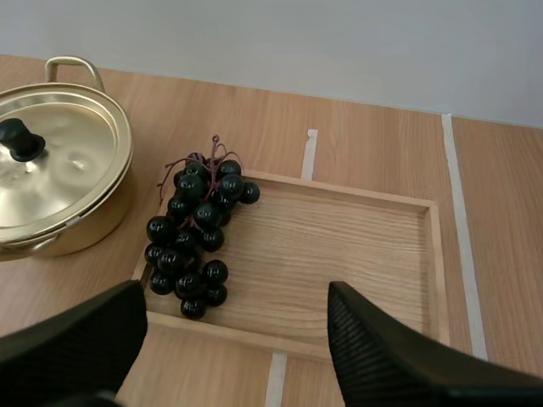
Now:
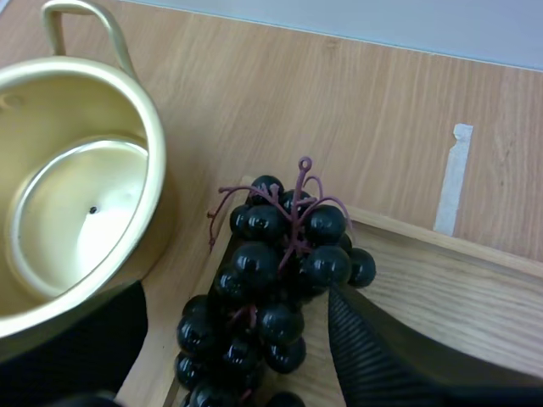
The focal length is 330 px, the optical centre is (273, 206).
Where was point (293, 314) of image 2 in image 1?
[215, 208]
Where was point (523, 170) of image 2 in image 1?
[346, 150]
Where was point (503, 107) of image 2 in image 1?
[333, 119]
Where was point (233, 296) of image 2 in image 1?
[179, 210]
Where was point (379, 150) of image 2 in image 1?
[265, 145]
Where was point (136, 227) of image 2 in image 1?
[119, 172]
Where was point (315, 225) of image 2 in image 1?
[223, 170]
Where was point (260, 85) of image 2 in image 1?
[187, 113]
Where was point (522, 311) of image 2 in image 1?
[347, 217]
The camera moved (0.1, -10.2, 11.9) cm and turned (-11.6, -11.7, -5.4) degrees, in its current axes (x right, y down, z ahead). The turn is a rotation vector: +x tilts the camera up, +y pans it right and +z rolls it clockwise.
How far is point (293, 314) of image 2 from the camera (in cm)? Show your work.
Match in image 1: (215, 208)
Lens distortion: small
With the camera's turn undone = (215, 208) rotated by (11.6, 11.7, 5.4) degrees = (286, 138)
Disparity in y = 138 − 314 = -176 px
Pixels from centre = 138 − 206 = -68 px
Depth = (focal length × move down − pixels from centre × move ahead) ÷ disparity = (330 × (-10.2) − (-68) × 11.9) ÷ (-176) = (-3366 − (-809.2)) ÷ (-176) = -2556.8 ÷ (-176) = 14.5 cm
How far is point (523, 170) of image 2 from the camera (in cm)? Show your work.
Match in image 1: (346, 150)
Lens distortion: small
With the camera's turn undone = (346, 150) rotated by (11.6, 11.7, 5.4) degrees = (437, 82)
Disparity in y = 82 − 170 = -88 px
Pixels from centre = 82 − 206 = -124 px
Depth = (focal length × move down − pixels from centre × move ahead) ÷ disparity = (330 × (-10.2) − (-124) × 11.9) ÷ (-88) = (-3366 − (-1475.6)) ÷ (-88) = -1890.4 ÷ (-88) = 21.5 cm
